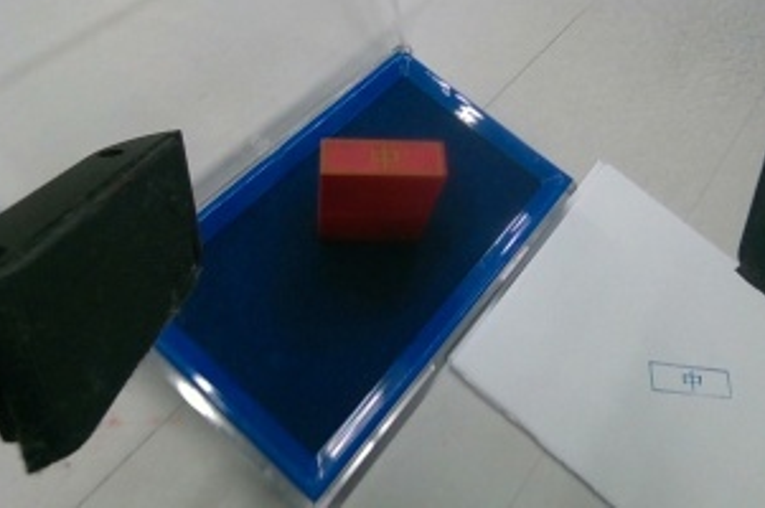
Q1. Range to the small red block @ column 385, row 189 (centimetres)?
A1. About 14.9 cm

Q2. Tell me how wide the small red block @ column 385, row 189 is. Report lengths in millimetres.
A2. About 33 mm

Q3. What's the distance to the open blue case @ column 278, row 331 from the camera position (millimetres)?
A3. About 159 mm

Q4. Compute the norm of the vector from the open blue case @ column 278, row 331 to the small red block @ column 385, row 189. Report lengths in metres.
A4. About 0.053 m

